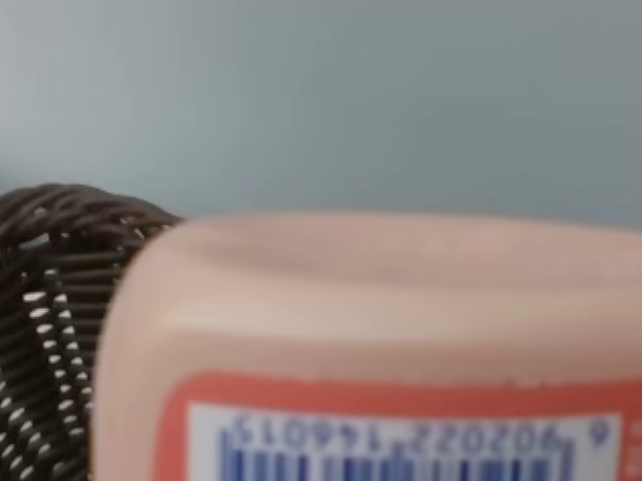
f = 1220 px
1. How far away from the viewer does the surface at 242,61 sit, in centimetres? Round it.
39 centimetres.
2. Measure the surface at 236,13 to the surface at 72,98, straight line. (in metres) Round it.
0.11 metres.
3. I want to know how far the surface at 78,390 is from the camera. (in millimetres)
383 millimetres.
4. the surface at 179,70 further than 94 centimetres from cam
No.
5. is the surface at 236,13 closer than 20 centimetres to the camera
No.
